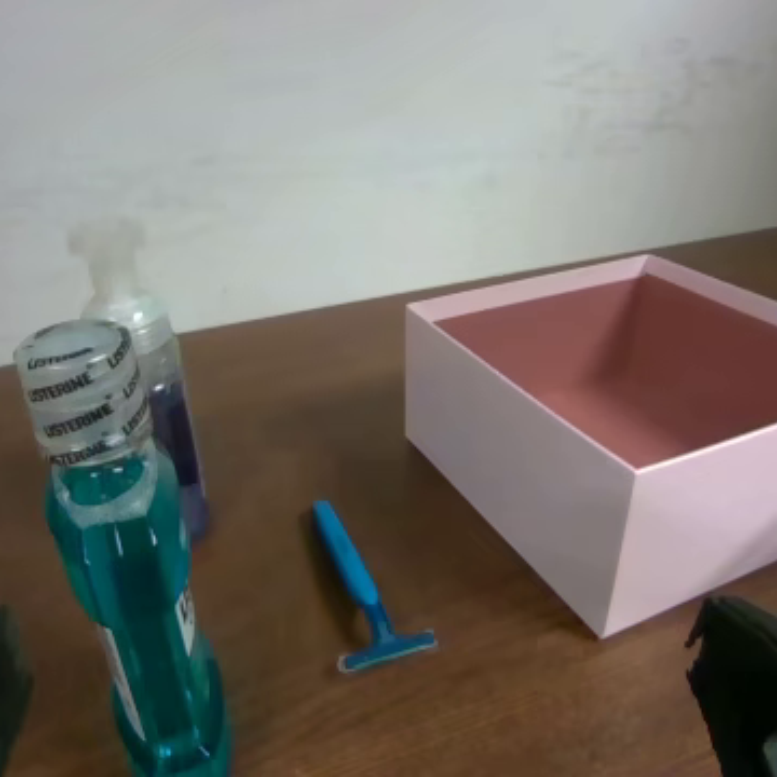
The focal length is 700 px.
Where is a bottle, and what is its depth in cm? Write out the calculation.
Position in the image: (117, 527)
Opposite edges: (66, 566), (186, 539)
Span in the image = √((186 - 66)² + (566 - 539)²) = 123 px
True span ≈ 3.3 cm
Depth = focal length × true span / span in the image = 700 × 3.3 / 123 = 18.8 cm
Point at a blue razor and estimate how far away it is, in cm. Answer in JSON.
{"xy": [391, 646], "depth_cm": 30.6}
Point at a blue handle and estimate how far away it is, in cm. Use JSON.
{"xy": [352, 570], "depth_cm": 33.2}
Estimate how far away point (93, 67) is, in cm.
51.3
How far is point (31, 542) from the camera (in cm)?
37.7
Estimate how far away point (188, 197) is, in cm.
57.9
